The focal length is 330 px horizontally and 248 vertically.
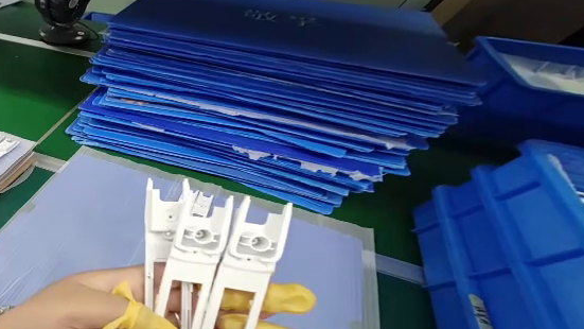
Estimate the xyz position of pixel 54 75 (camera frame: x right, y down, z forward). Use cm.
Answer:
(-69.2, -42.6, 94.9)

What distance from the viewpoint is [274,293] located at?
0.625 feet

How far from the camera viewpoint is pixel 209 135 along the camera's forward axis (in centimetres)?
61.0

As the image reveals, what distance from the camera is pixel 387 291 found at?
614mm

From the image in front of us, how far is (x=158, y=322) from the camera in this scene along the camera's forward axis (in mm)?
151

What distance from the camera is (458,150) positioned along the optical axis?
1.208 metres

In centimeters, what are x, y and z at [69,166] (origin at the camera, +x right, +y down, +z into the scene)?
(-33.5, -0.5, 50.0)

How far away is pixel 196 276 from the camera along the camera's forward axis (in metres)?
0.175

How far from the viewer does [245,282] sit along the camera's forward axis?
0.183 meters

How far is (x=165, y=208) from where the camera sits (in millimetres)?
177

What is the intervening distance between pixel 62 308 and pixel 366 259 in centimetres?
54.3

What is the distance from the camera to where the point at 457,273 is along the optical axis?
23.51 inches

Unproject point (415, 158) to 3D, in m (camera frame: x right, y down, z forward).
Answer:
(0.289, -0.019, 1.284)
